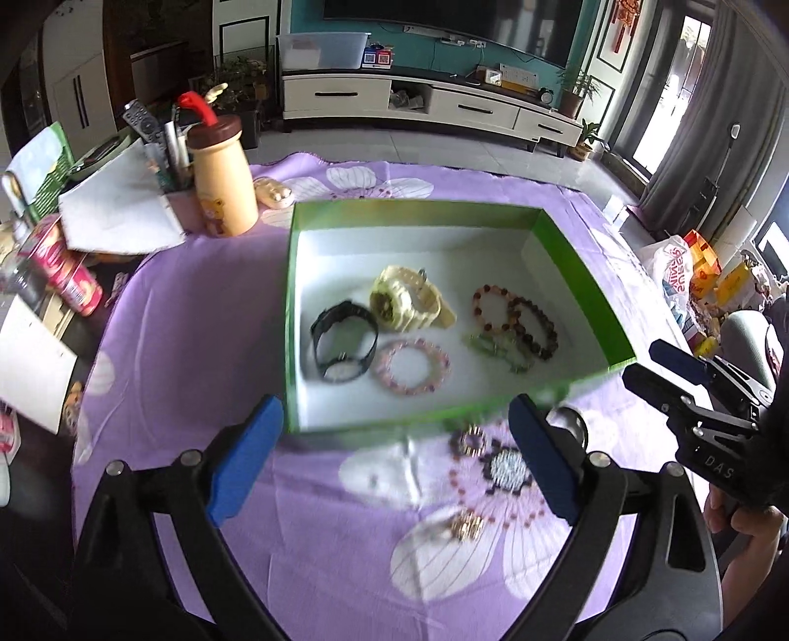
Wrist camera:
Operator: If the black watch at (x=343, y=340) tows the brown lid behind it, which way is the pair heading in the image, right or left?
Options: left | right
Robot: right
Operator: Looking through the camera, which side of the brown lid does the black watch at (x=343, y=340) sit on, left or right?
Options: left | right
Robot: right
